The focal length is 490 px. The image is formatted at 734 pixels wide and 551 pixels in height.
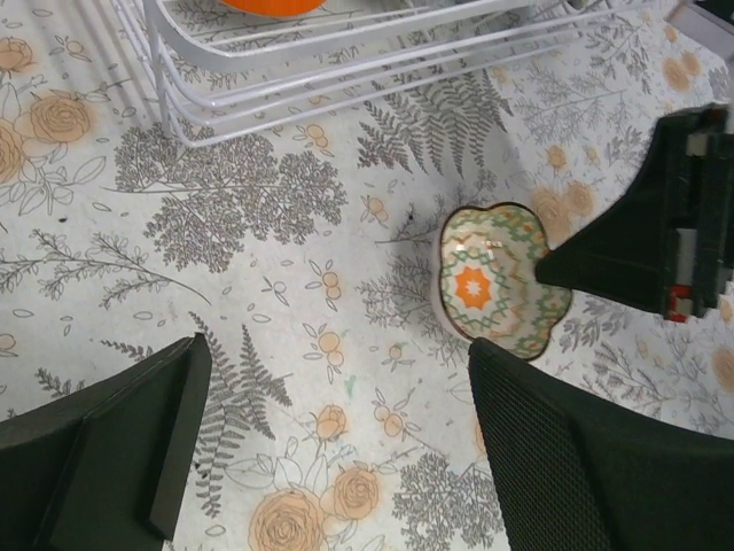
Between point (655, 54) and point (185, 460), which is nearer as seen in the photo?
point (185, 460)

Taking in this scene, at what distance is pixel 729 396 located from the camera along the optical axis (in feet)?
1.421

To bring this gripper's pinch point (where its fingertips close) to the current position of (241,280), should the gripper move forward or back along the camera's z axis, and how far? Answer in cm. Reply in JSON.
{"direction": "forward", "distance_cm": 11.7}

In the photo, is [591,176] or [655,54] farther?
[655,54]

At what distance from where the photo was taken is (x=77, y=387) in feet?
0.716

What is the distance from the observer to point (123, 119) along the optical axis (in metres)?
0.258

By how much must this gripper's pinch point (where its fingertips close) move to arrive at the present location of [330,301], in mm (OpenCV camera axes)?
(-12, -5, 138)

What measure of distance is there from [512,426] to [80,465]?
0.086 metres

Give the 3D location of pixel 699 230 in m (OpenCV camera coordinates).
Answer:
(0.152, -0.021, 0.232)

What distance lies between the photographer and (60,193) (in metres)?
0.235

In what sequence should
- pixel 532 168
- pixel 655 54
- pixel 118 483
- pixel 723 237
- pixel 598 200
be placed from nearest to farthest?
pixel 118 483, pixel 723 237, pixel 532 168, pixel 598 200, pixel 655 54

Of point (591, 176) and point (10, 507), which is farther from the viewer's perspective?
point (591, 176)

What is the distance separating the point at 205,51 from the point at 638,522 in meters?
0.169

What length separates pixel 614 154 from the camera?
17.61 inches

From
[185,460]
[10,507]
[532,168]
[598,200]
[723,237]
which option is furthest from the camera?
[598,200]

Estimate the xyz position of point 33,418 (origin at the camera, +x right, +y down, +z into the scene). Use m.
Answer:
(-0.058, 0.025, 0.082)

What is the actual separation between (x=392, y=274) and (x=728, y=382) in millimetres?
336

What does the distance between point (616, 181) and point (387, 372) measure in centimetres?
28.7

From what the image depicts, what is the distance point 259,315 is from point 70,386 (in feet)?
0.314

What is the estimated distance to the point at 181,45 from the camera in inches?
6.32

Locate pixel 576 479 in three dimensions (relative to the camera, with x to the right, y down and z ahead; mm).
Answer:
(34, 33, 81)

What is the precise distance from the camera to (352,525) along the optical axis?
0.259 metres

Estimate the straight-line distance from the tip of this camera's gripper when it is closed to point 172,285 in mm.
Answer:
136

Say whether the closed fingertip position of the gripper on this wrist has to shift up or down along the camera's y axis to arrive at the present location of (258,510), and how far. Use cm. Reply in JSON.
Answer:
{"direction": "down", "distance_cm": 9.6}

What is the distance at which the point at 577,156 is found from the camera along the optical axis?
422 millimetres

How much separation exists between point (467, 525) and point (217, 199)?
238 millimetres

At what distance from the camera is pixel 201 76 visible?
286 mm
